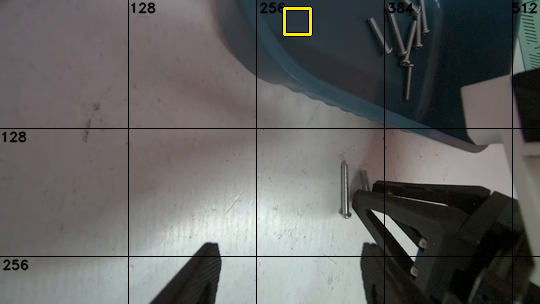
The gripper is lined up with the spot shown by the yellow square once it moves 0.6 centimetres to the right and 8.2 centimetres up.
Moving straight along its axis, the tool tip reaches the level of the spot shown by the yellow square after 10.5 centimetres.
